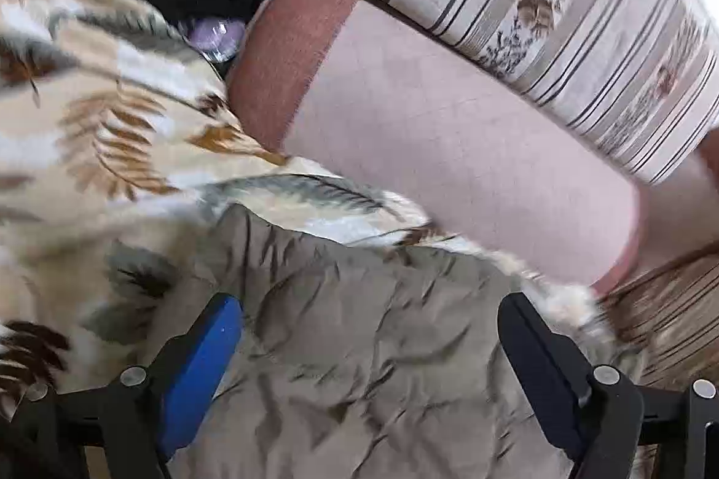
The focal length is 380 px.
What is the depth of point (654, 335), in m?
0.566
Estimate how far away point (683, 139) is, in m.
0.541
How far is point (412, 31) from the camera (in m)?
0.444
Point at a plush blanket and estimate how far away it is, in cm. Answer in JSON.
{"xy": [64, 151], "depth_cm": 27.5}
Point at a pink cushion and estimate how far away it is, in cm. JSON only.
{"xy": [391, 110], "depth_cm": 44.9}
